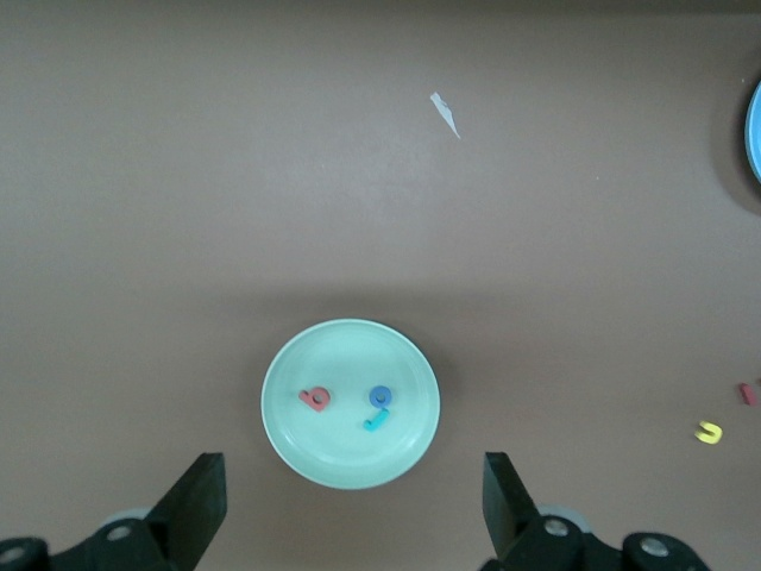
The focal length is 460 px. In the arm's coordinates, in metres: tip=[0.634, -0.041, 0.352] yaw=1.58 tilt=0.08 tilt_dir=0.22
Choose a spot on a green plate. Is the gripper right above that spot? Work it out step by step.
Green plate: pixel (303, 445)
Going straight down, the gripper lands at: (369, 291)
Error right in the image ~ -0.080 m
Error up in the image ~ -0.176 m
Image right, in the arm's axes = (cos(yaw), sin(yaw)) = (cos(1.58), sin(1.58)) = (-0.009, 1.000)
Image up, in the arm's axes = (-sin(yaw), cos(yaw)) = (-1.000, -0.009)
Move = error right * image right + error up * image up = -0.080 * (-0.009, 1.000) + (-0.176) * (-1.000, -0.009) = (0.177, -0.078) m
New position = tip + move = (0.634, -0.041) + (0.177, -0.078) = (0.811, -0.119) m
Length of the move = sqrt(0.177**2 + (-0.078)**2) = 0.193 m
Lined up (within 0.02 m)? 0.193 >= 0.02, so no
